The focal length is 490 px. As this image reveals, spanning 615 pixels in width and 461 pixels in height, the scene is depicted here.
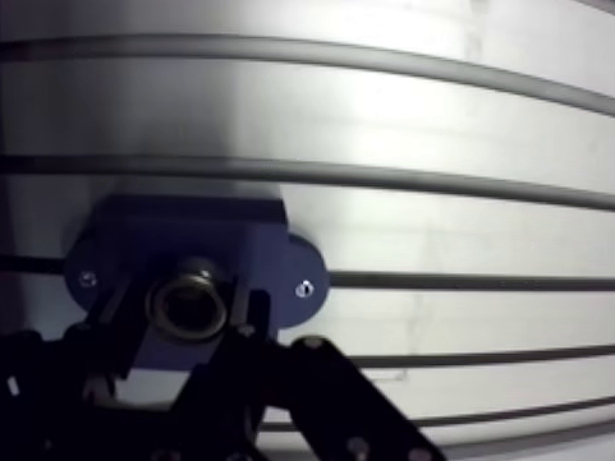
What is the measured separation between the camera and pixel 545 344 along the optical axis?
0.860 ft

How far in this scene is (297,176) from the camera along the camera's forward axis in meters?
0.207

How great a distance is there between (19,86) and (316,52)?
4.85 inches

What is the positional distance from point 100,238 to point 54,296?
64 mm

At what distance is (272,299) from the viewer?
19.7 cm

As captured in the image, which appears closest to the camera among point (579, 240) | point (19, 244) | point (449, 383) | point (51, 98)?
point (51, 98)

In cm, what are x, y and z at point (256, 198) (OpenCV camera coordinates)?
(-2.1, -1.3, 20.4)

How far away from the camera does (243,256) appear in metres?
0.187

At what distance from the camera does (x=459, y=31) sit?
18.4cm

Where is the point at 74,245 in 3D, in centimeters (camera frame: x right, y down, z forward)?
(-10.2, 0.6, 19.8)

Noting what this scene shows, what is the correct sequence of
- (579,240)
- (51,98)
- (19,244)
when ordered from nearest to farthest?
(51,98) < (19,244) < (579,240)

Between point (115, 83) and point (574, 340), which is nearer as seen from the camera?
point (115, 83)

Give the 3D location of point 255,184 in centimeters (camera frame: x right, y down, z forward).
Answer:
(-2.2, -1.9, 20.2)

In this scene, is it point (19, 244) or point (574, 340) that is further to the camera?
point (574, 340)

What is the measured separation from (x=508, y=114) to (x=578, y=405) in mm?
226

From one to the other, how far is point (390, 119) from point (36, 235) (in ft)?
0.540

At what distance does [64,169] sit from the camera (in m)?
0.192

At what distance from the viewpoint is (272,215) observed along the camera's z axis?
0.190 metres

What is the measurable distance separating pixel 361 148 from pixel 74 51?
0.409 feet

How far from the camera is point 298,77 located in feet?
0.608

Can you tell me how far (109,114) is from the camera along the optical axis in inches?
7.14

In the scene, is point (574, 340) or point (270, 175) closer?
point (270, 175)

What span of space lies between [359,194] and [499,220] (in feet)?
0.235
